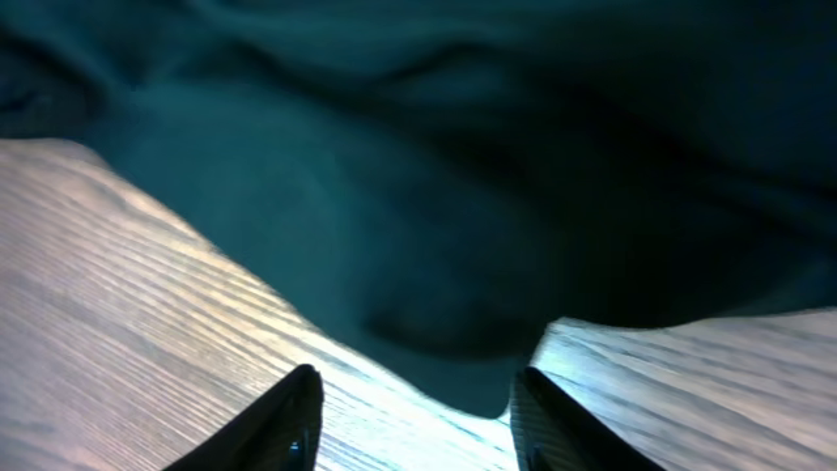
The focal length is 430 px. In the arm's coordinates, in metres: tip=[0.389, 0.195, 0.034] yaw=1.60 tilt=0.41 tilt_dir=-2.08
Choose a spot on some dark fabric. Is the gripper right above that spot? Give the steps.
Dark fabric: pixel (480, 168)
Where the gripper would land: (461, 319)
Error right in the image ≈ 0.004 m
Error up in the image ≈ 0.046 m
Image right, in the arm's axes = (cos(yaw), sin(yaw)) = (cos(1.60), sin(1.60)) = (-0.029, 1.000)
Image up, in the arm's axes = (-sin(yaw), cos(yaw)) = (-1.000, -0.029)
Move = error right × image right + error up × image up = 0.004 × (-0.029, 1.000) + 0.046 × (-1.000, -0.029) = (-0.046, 0.003) m
New position = tip + move = (0.389, 0.195) + (-0.046, 0.003) = (0.343, 0.198) m
Length of the move = √((-0.046)² + 0.003²) = 0.046 m
Lined up (within 0.02 m)? 0.046 ≥ 0.02, so no
